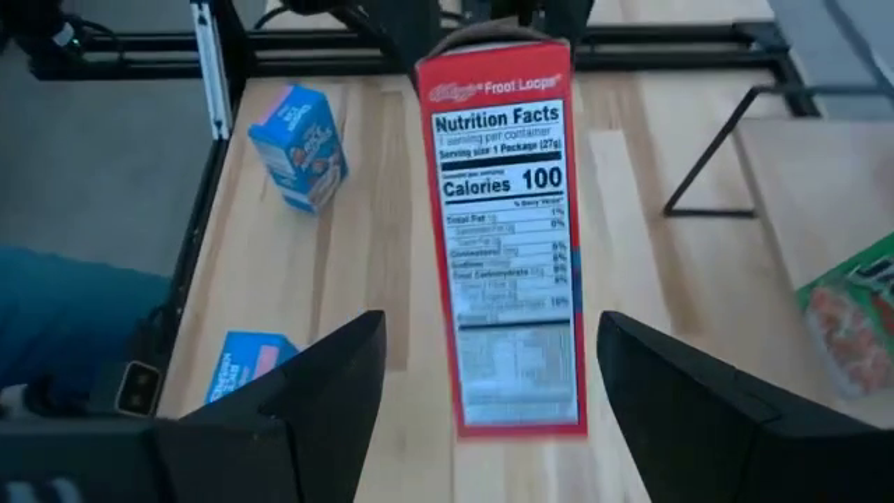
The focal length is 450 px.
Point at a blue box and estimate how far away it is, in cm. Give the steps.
Position in the image: (296, 141)
Opposite edges: (267, 169), (336, 132)
Size in pixels = √((336 − 267)² + (169 − 132)²) = 78 px
True size ≈ 8.0 cm
Depth = focal length × true size / size in pixels = 450 × 8.0 / 78 = 46.2 cm
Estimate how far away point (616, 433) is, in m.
0.411
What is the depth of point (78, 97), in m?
1.736
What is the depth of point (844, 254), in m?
0.325
